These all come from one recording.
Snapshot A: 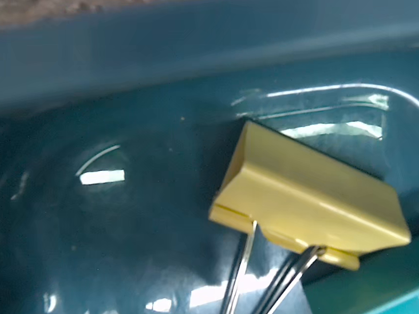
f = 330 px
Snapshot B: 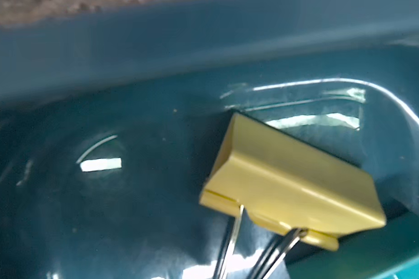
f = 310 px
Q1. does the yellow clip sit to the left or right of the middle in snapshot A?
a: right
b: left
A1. a

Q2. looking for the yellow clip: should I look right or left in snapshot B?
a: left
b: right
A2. b

